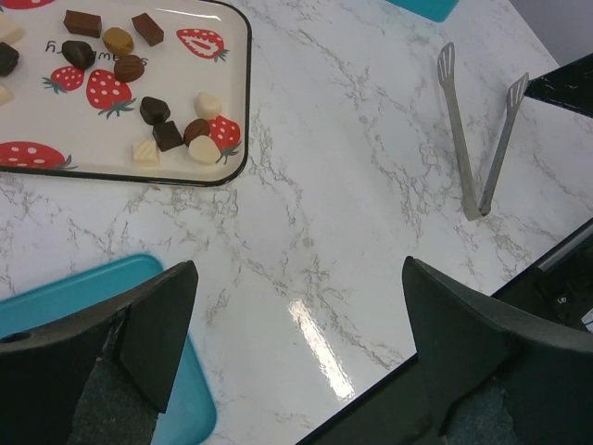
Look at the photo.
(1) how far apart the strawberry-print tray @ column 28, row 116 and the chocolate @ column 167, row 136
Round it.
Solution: approximately 14 centimetres
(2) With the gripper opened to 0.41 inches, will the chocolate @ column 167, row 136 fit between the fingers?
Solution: no
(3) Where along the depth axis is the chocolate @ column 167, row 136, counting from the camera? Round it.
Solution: approximately 39 centimetres
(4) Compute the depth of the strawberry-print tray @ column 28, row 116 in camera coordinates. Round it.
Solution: approximately 38 centimetres
